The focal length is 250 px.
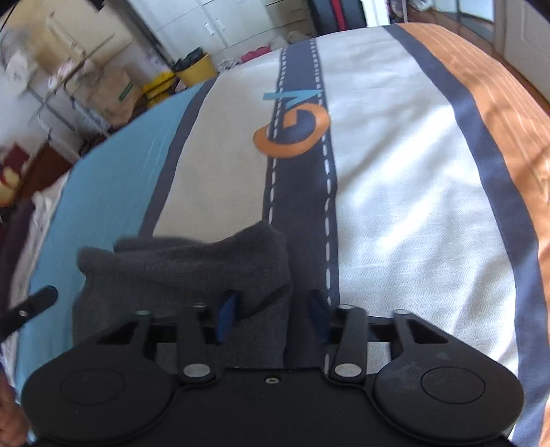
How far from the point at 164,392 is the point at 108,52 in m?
2.062

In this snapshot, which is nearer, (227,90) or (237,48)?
(227,90)

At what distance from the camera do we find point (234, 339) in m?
0.147

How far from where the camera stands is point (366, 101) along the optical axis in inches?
9.04

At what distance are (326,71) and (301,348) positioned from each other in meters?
0.326

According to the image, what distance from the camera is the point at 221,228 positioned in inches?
8.70

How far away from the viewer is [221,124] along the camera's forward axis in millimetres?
304

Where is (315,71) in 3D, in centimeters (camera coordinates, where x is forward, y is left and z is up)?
(29.2, -6.0, 23.2)

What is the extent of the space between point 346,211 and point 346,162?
0.050 meters

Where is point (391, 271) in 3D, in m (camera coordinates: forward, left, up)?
(0.150, -0.076, -0.019)

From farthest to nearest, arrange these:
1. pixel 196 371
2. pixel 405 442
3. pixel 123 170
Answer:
pixel 123 170, pixel 196 371, pixel 405 442

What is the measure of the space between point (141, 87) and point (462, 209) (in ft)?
6.267

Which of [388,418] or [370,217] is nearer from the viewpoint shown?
[388,418]

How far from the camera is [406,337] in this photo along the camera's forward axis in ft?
0.221

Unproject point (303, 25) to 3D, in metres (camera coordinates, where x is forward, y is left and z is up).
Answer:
(1.243, -0.207, 1.410)

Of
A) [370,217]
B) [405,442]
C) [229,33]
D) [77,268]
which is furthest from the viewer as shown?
[229,33]

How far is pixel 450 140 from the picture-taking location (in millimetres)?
174

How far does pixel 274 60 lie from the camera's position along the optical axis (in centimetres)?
35.4

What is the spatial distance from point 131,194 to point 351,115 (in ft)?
0.978

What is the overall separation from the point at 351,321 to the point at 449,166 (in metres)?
0.166

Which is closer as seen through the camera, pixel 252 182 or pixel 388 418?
pixel 388 418

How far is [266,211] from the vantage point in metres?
0.210

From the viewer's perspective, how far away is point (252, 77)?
1.135ft
